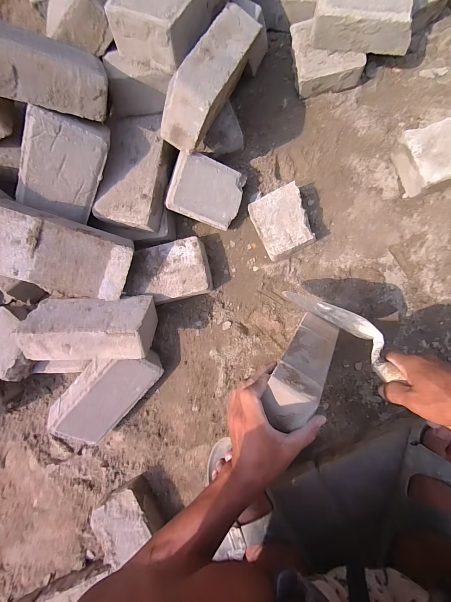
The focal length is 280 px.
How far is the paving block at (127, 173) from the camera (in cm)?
51.2
